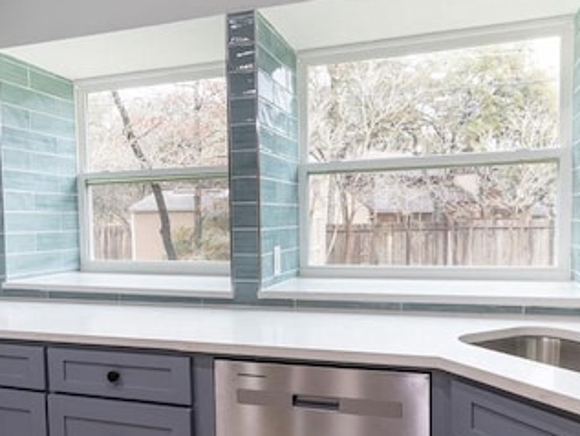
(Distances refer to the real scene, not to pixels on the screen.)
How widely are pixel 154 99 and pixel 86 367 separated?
147cm

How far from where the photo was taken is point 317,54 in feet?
8.17

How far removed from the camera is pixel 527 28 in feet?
7.42

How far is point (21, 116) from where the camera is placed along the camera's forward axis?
8.28 ft

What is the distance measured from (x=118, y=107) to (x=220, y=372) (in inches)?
68.1

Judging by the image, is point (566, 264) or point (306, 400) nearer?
point (306, 400)

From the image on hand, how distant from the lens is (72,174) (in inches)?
110

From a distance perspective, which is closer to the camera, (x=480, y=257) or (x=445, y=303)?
(x=445, y=303)

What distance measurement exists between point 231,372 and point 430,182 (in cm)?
125

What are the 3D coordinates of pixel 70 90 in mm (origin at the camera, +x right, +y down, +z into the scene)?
(-1126, -642, 2850)

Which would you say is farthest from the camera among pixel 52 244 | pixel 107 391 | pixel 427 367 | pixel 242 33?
pixel 52 244

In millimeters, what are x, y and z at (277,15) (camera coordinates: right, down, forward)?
(-54, -743, 2147)

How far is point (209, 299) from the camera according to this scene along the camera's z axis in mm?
2160

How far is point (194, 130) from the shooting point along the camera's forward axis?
2.62 metres

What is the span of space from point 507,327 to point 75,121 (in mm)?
2257

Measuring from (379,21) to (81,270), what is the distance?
185 cm

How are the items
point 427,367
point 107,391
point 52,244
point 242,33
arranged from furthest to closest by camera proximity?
point 52,244 → point 242,33 → point 107,391 → point 427,367

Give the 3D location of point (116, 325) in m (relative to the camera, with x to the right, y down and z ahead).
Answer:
(-0.58, 0.36, 1.79)

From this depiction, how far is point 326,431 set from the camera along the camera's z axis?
1457 mm

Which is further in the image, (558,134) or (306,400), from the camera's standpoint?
(558,134)

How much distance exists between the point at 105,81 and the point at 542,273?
2.19m

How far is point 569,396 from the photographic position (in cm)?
107

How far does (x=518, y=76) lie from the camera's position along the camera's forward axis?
228 cm
